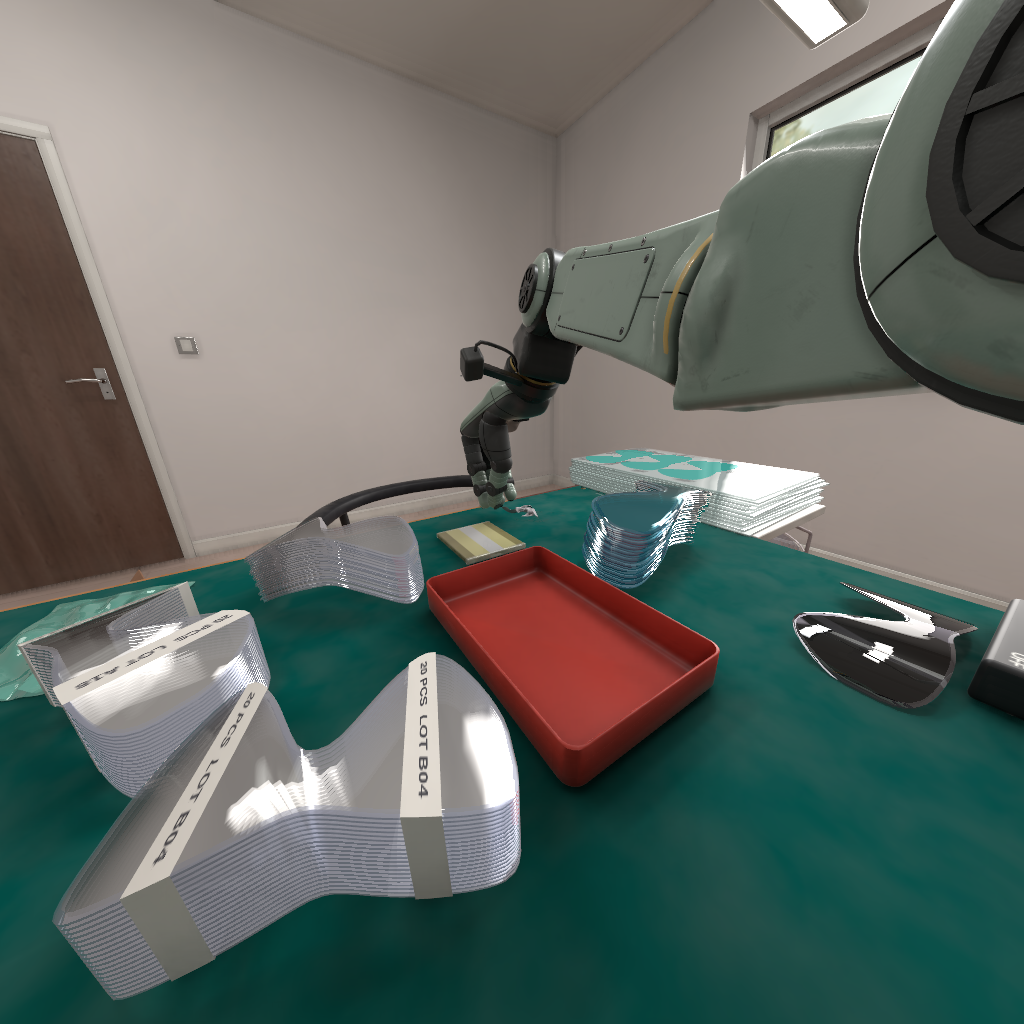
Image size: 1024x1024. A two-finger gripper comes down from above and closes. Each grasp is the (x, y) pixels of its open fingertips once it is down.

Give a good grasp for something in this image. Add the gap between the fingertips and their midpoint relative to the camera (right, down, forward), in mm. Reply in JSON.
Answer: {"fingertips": [[436, 673], [495, 640]], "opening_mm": 51, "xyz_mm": [-32, 105, 267]}

